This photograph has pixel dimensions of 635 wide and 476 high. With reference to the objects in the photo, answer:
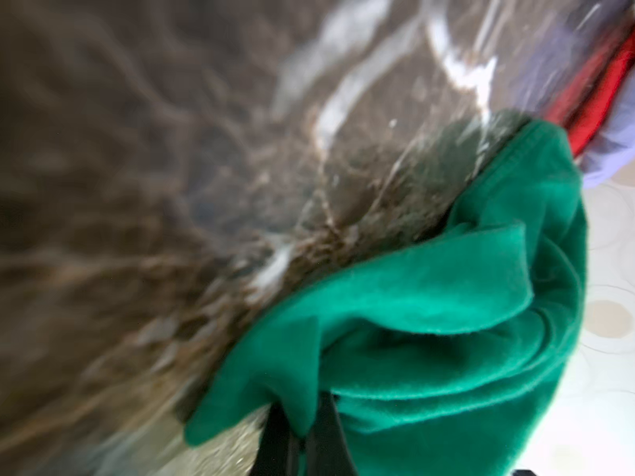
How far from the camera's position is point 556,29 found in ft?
0.279

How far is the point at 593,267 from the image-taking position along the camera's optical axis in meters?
0.475

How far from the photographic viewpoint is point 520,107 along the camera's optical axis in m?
0.107

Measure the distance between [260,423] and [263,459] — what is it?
47 millimetres

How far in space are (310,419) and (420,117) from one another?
7.2 cm

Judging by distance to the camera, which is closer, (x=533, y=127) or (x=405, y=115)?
(x=405, y=115)

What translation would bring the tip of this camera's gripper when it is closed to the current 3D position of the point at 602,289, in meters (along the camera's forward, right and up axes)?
(0.375, 0.472, -0.028)

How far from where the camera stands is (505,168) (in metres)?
0.129

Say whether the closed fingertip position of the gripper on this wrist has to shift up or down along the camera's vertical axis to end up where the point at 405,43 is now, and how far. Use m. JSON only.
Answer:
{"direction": "up", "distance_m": 0.078}

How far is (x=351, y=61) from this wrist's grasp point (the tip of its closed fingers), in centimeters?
9.4

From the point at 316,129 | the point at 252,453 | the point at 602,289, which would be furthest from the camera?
the point at 602,289

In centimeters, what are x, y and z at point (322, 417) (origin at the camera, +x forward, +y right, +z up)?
(7.2, 0.1, -4.5)

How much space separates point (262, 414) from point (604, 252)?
611 mm

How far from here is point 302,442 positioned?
69 mm

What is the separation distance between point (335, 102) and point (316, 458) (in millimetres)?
69

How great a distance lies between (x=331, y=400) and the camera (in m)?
0.080

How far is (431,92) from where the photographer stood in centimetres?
5.5

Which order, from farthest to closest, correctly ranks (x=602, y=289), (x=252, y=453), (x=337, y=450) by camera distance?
1. (x=602, y=289)
2. (x=252, y=453)
3. (x=337, y=450)

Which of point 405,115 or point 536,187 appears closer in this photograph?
point 405,115

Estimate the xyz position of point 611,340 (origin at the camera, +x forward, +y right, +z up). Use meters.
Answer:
(0.467, 0.477, -0.157)

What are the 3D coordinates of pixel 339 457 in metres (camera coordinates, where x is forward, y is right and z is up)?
(0.061, 0.005, -0.046)

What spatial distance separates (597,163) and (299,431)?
0.461m

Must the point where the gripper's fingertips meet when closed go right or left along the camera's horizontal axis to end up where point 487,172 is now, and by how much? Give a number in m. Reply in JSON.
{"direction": "right", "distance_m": 0.083}

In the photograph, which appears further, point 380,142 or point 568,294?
point 568,294

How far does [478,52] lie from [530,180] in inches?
3.81

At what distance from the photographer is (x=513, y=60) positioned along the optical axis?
76mm

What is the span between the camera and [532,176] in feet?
0.434
